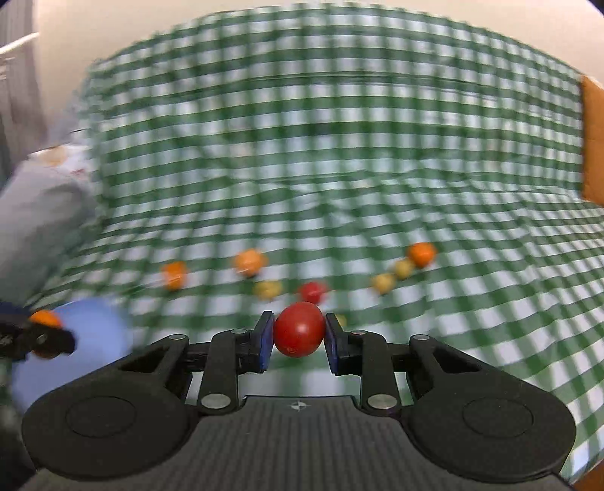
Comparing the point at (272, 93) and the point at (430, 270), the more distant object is the point at (272, 93).
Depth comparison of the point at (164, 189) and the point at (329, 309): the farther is the point at (164, 189).
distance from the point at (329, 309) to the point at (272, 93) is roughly 18.1 in
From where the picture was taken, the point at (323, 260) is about 15.9 in away.
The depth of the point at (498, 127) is 20.5 in.
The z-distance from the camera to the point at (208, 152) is 22.4 in.
